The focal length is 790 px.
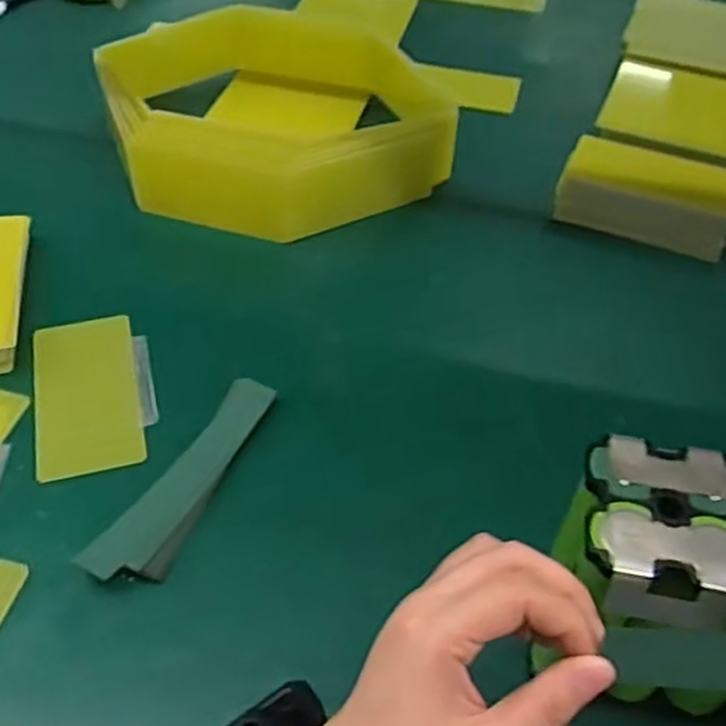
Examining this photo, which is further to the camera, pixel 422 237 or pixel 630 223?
pixel 630 223

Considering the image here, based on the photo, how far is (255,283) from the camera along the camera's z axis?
62.7 centimetres

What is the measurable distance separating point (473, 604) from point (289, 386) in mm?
290

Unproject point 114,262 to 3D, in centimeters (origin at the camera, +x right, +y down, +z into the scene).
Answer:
(-20.2, -8.2, 64.3)

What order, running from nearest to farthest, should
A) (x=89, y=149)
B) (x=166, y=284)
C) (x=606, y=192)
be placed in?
(x=166, y=284) → (x=89, y=149) → (x=606, y=192)

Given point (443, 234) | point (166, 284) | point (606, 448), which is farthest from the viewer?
point (443, 234)

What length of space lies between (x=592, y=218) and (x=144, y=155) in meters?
0.516

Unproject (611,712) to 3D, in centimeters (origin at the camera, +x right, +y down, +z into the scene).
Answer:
(13.5, 19.1, 43.1)

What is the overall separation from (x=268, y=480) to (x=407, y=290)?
21.2cm

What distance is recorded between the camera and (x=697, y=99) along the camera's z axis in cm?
83.6

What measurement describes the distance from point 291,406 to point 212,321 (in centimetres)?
10.9

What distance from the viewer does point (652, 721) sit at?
1.396 ft

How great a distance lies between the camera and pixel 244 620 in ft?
1.500

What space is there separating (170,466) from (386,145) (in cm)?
31.3

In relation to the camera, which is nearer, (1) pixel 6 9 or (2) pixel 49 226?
(2) pixel 49 226

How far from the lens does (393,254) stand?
0.664 meters

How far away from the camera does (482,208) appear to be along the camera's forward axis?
0.702 m

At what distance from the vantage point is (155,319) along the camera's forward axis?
60.7 centimetres

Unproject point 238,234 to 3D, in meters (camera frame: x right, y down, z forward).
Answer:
(-0.105, -0.109, 0.669)

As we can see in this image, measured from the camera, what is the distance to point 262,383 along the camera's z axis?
54.4 cm

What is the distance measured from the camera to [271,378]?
22.02 inches

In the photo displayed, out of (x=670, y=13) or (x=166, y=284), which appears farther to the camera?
(x=670, y=13)

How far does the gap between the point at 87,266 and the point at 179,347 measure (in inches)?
4.78
